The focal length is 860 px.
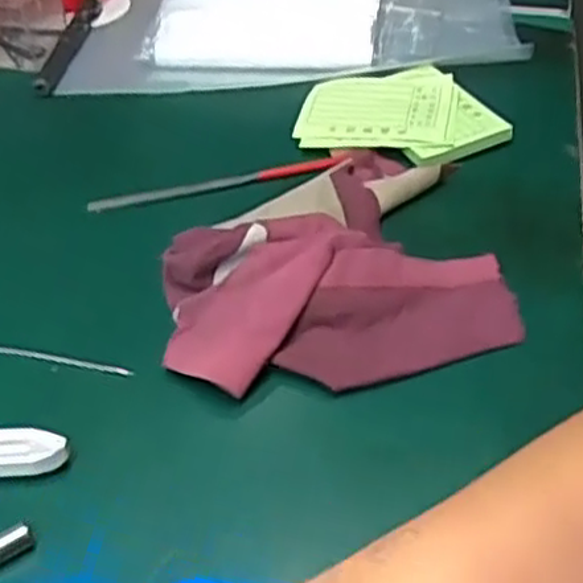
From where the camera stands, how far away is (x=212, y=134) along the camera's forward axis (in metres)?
0.560

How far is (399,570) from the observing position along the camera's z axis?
0.248 m

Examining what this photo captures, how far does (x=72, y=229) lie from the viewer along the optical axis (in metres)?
0.539

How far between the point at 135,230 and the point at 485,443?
248 mm

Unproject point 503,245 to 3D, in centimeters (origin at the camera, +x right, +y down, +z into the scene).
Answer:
(11.5, -2.5, 46.0)

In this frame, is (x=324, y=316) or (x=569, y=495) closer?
(x=569, y=495)

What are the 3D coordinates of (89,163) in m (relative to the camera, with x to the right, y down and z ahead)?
(-0.127, -0.082, 0.563)

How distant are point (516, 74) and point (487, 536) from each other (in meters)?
0.404

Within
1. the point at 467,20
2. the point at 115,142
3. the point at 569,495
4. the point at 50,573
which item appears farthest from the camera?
the point at 467,20

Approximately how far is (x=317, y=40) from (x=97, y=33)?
180 millimetres

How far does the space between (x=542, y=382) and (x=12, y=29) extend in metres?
0.476

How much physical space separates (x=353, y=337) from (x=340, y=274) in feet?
0.103

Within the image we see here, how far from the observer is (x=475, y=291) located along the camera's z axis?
0.427 metres

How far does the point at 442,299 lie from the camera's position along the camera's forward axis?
422 millimetres

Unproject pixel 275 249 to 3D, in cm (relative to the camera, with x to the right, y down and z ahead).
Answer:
(-0.7, -2.1, 42.2)

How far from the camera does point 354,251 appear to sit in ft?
1.365

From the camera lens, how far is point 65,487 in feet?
1.220

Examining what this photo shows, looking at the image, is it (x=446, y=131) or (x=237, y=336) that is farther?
(x=446, y=131)

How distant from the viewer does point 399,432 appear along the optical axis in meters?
0.378

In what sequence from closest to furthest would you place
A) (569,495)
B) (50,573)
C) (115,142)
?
1. (569,495)
2. (50,573)
3. (115,142)

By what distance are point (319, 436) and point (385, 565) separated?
128 mm

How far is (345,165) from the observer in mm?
494

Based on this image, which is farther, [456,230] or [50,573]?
[456,230]
